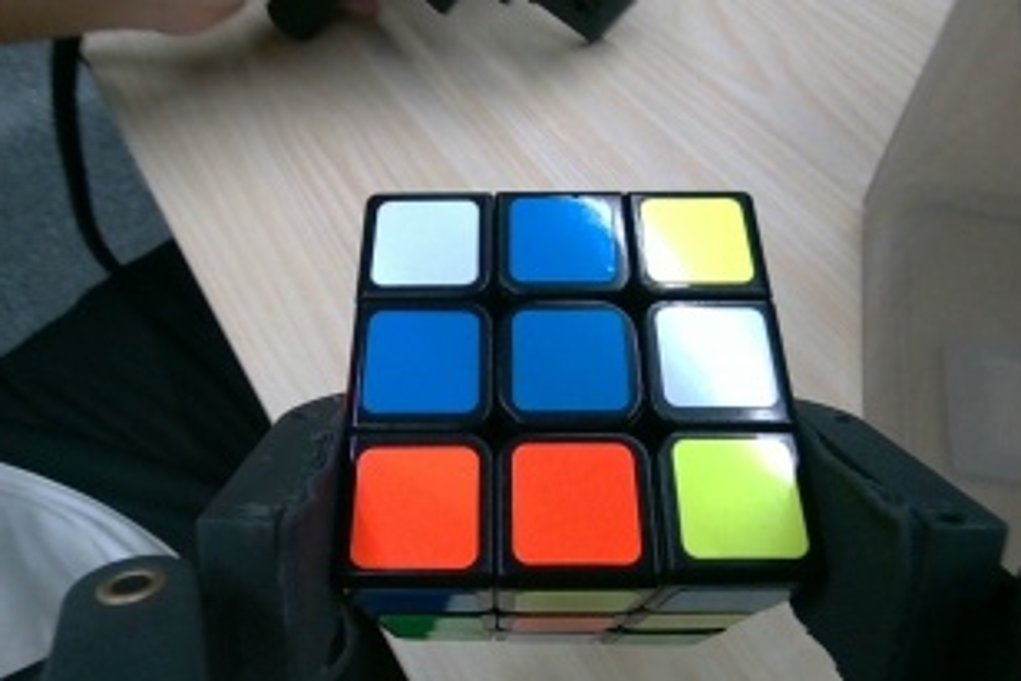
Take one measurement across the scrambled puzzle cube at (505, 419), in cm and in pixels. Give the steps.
Physical size ≈ 5.4 cm
Endpoints: (348, 419), (794, 419)
Apparent size = 794 - 348 = 446 px
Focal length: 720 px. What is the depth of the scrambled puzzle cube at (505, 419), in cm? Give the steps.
Distance from the camera = focal length * physical size / apparent size = 720 * 5.4 / 446 = 8.7 cm
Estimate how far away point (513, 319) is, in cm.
9.4
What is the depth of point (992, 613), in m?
0.067
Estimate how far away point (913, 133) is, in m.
0.233
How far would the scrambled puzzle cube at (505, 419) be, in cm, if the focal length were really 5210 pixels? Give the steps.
Distance from the camera = focal length * physical size / apparent size = 5210 * 5.4 / 446 = 63.1 cm
